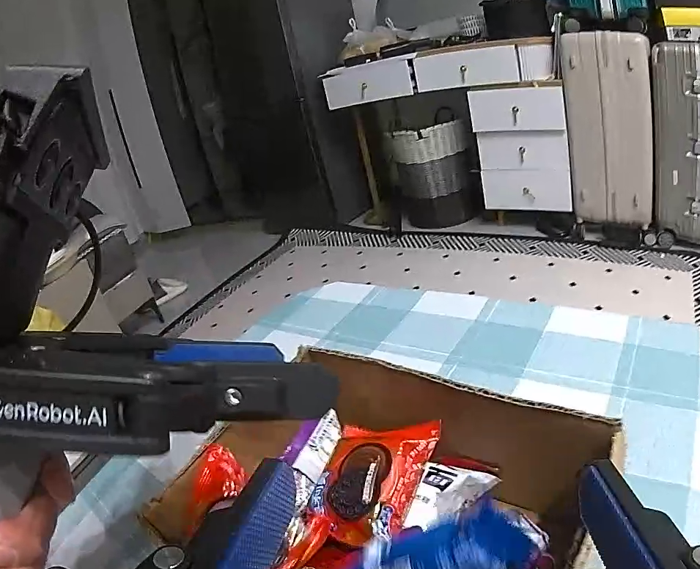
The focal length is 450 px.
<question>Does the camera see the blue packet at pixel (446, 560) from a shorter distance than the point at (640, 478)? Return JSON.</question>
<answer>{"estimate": true}</answer>
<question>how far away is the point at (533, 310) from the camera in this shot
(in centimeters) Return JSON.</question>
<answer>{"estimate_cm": 47.4}</answer>
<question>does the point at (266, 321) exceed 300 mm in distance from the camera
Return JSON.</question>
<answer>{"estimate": true}</answer>
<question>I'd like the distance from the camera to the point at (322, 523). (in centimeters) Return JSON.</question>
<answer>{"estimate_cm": 22.7}</answer>
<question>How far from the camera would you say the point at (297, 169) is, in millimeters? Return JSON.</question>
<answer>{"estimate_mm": 2345}</answer>
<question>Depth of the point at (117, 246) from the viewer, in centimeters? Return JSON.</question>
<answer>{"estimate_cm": 184.4}</answer>
